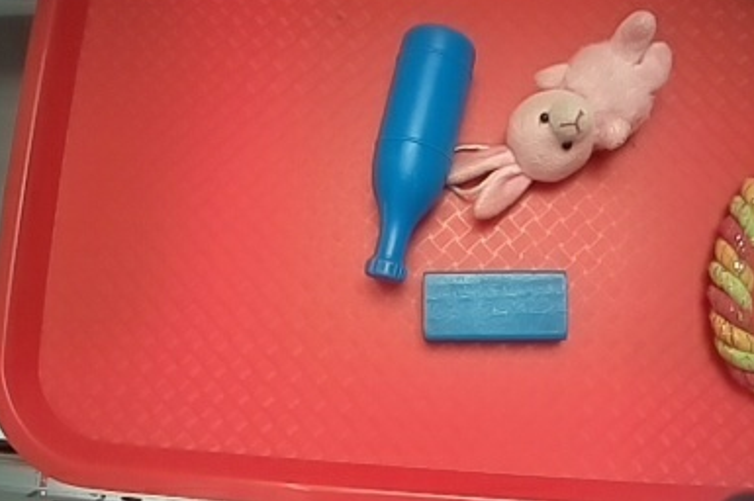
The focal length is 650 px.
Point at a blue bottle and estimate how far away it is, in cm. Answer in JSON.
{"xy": [414, 137], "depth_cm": 26.2}
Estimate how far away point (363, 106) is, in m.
0.298
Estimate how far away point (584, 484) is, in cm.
27.6
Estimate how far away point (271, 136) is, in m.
0.298
